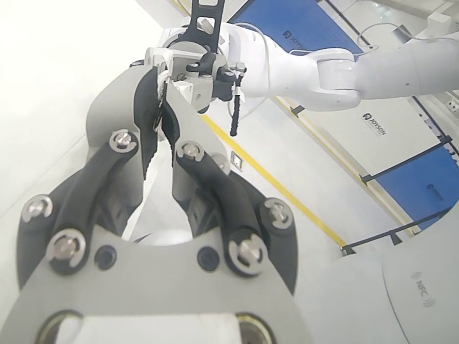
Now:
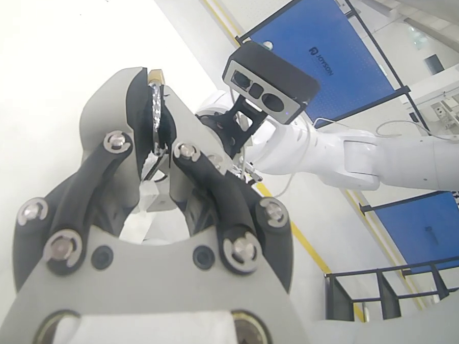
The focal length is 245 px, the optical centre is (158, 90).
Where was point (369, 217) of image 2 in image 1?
[371, 187]
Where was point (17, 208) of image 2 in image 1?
[4, 170]
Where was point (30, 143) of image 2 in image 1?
[11, 109]
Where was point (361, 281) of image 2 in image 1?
[376, 246]
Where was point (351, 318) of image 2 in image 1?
hidden
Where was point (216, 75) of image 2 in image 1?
hidden
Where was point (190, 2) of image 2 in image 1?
[162, 6]
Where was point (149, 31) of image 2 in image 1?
[122, 14]
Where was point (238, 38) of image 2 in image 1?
hidden
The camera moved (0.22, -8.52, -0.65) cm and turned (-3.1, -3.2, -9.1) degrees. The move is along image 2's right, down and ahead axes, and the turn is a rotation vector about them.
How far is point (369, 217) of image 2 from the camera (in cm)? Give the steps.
In image 1: (371, 187)
Lens distortion: too large to triangulate
Estimated depth ≈ 315.0 cm
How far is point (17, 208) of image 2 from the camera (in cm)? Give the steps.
In image 1: (4, 170)
Lens distortion: small
Corrected for the turn = (4, 170) rotated by (3.1, 3.2, 9.1) degrees = (15, 130)
Parallax in y = 130 − 208 = -78 px
Pixels from centre = 130 − 90 = 40 px
Depth = (focal length × move down − pixels from centre × move ahead) / parallax = (245 × (-8.52) − 40 × (-0.65)) / (-78) = (-2087.4 − (-26)) / (-78) = -2061.4 / (-78) = 26.4 cm
